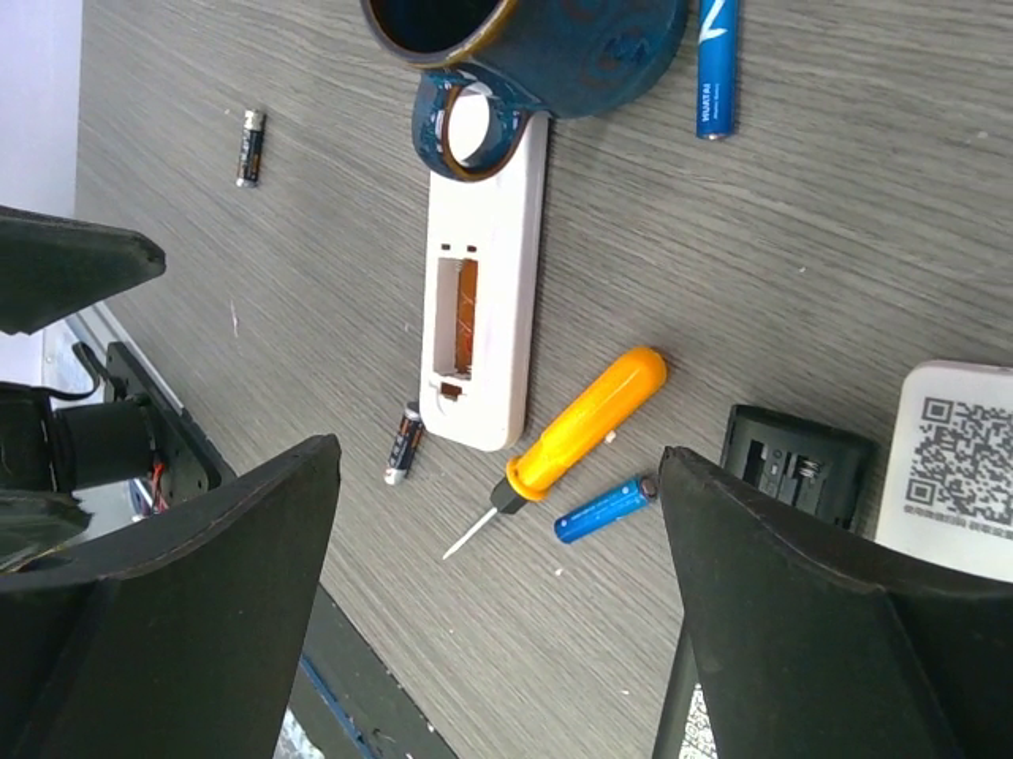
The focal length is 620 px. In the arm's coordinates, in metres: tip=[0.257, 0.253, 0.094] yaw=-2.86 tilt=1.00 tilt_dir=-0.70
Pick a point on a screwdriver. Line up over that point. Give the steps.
Screwdriver: at (638, 372)
Where the gripper would land: (654, 415)
Error right in the picture ≈ 0.002 m
Error up in the picture ≈ 0.016 m
Picture right, in the arm's axes = (cos(yaw), sin(yaw)) = (cos(-2.86), sin(-2.86)) = (-0.961, -0.278)
Picture up, in the arm's axes = (-sin(yaw), cos(yaw)) = (0.278, -0.961)
Move = error right × picture right + error up × picture up = 0.002 × (-0.961, -0.278) + 0.016 × (0.278, -0.961) = (0.003, -0.016) m
New position = tip + move = (0.257, 0.253) + (0.003, -0.016) = (0.260, 0.237) m
Length of the move = √(0.003² + (-0.016)²) = 0.016 m
Already lined up (within 0.02 m)? 0.016 < 0.02, so yes
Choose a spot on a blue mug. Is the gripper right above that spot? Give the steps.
Blue mug: at (564, 59)
Where the gripper would land: (654, 415)
Error right in the picture ≈ 0.002 m
Error up in the picture ≈ 0.098 m
Picture right, in the arm's axes = (cos(yaw), sin(yaw)) = (cos(-2.86), sin(-2.86)) = (-0.961, -0.278)
Picture up, in the arm's axes = (-sin(yaw), cos(yaw)) = (0.278, -0.961)
Move = error right × picture right + error up × picture up = 0.002 × (-0.961, -0.278) + 0.098 × (0.278, -0.961) = (0.025, -0.095) m
New position = tip + move = (0.257, 0.253) + (0.025, -0.095) = (0.282, 0.158) m
Length of the move = √(0.025² + (-0.095)²) = 0.098 m
Lined up (within 0.02 m)? 0.098 ≥ 0.02, so no
